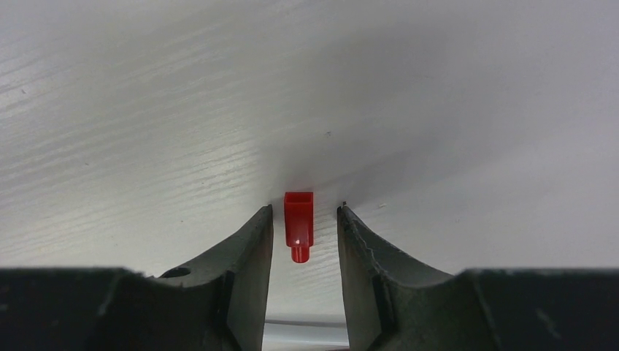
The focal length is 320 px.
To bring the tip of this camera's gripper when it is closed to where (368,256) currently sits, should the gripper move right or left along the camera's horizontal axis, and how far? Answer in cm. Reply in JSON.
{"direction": "right", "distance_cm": 1.8}

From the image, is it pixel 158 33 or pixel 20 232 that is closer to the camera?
pixel 158 33

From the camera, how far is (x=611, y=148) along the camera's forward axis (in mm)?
138

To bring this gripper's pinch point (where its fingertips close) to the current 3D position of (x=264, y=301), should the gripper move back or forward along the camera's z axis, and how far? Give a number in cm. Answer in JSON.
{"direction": "back", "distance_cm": 3.8}

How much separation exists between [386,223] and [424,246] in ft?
0.082

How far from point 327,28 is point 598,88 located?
11.3cm

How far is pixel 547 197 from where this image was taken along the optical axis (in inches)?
5.82

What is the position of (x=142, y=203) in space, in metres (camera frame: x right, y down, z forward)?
(-0.079, 0.013, 0.151)

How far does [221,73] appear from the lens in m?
0.126

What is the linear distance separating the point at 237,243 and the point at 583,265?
18.1 cm

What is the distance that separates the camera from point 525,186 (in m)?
0.146

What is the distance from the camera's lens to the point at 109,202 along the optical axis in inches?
5.94

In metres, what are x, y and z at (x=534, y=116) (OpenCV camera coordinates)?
(0.096, -0.025, 0.132)

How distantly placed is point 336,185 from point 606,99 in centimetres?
11.7

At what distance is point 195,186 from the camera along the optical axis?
0.147m

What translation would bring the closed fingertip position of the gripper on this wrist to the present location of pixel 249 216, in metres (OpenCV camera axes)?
(-0.027, 0.002, 0.004)

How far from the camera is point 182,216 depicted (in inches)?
6.05

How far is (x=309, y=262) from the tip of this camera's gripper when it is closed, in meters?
0.031

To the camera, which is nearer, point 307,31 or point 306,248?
point 307,31

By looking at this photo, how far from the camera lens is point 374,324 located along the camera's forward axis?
6.4cm

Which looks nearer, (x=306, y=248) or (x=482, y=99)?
(x=482, y=99)

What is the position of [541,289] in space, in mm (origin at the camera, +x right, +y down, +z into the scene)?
(25, 12, 33)

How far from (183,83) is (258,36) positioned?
36 millimetres

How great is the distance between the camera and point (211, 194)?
0.487 ft

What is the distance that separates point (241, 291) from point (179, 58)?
9.6cm

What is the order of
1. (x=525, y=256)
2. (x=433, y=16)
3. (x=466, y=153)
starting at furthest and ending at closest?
(x=525, y=256) > (x=466, y=153) > (x=433, y=16)

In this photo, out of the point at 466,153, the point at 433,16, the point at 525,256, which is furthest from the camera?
the point at 525,256
